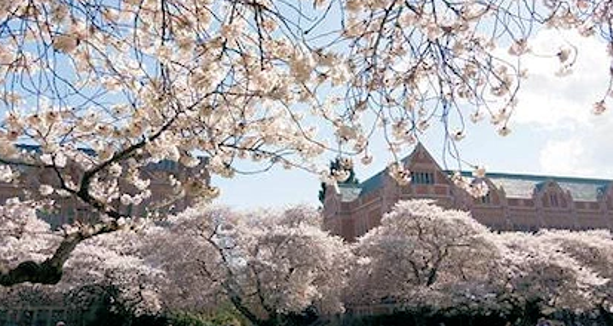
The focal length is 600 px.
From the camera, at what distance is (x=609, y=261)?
4644 cm

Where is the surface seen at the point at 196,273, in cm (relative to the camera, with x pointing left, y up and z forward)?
(755, -762, 4043)

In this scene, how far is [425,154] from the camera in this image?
6375 centimetres

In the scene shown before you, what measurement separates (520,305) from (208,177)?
41.5 meters

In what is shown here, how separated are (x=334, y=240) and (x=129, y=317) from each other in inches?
654

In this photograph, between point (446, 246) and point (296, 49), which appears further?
point (446, 246)

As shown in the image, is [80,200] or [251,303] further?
[251,303]

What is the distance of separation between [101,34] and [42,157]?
7.12 ft

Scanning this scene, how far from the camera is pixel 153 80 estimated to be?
5072mm

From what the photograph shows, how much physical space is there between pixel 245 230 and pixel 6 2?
38.2 metres

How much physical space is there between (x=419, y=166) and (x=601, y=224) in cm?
2548

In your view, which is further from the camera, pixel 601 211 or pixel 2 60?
pixel 601 211

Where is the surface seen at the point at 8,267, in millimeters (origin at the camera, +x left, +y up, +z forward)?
(2663, -936, 5217)

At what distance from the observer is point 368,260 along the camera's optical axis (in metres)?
44.2

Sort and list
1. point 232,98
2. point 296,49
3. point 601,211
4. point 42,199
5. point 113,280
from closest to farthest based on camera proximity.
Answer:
point 296,49, point 232,98, point 42,199, point 113,280, point 601,211

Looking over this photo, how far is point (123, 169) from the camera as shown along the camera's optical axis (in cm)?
844

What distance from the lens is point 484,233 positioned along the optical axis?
4427cm

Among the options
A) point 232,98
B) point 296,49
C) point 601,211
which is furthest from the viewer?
point 601,211

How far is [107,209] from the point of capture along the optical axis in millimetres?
6101

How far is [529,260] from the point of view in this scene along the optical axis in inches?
1674

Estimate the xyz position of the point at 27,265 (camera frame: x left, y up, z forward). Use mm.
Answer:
(2608, -966, 5467)

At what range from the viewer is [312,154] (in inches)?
246

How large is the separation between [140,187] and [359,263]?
38.8 meters
